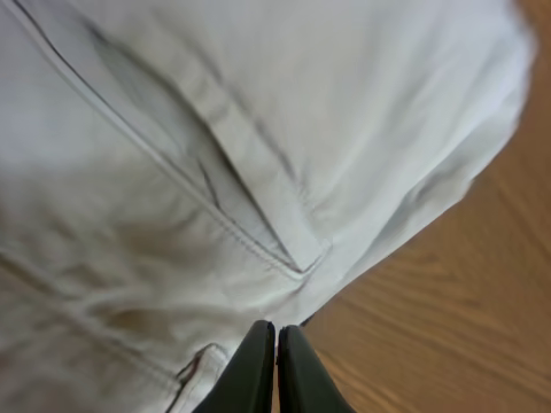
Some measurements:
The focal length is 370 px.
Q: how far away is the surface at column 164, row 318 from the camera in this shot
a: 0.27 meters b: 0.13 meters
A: b
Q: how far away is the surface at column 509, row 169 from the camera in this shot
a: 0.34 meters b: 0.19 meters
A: a
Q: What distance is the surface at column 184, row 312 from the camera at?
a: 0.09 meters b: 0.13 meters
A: b
